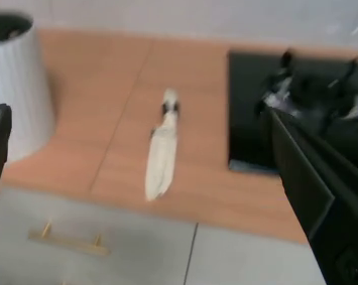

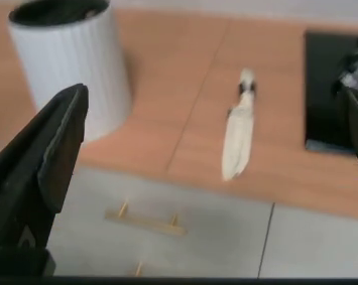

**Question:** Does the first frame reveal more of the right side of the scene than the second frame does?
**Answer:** Yes.

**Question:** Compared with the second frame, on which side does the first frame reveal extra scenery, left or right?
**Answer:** Right.

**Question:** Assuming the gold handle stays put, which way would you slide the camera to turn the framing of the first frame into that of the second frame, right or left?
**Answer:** Left.

